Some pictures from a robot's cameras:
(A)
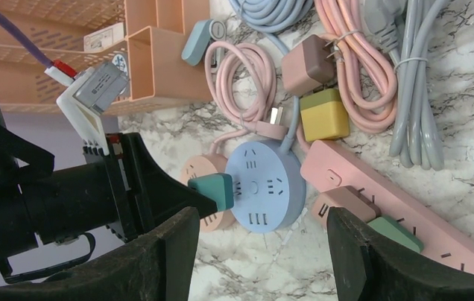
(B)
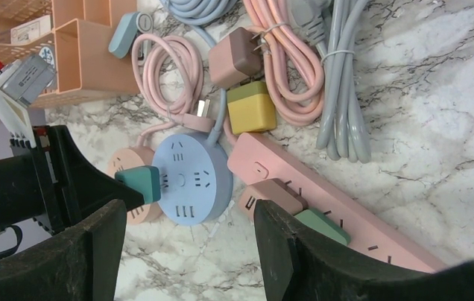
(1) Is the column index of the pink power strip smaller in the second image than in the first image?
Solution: yes
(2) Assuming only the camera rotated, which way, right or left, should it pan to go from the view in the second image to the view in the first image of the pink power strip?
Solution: left
